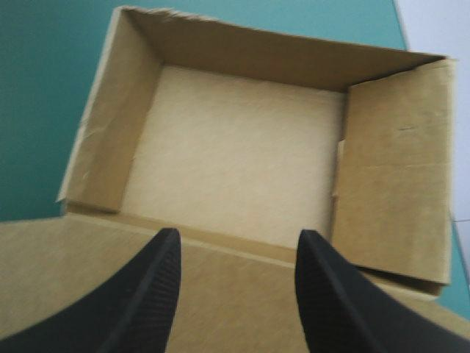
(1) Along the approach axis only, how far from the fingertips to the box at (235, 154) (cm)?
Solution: 26.2 centimetres
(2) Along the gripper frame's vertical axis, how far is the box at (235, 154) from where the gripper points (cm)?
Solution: down by 6.0 centimetres
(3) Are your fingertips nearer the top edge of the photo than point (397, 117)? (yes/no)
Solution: no
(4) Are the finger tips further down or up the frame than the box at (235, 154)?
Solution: down
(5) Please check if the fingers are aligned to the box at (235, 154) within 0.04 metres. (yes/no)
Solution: no
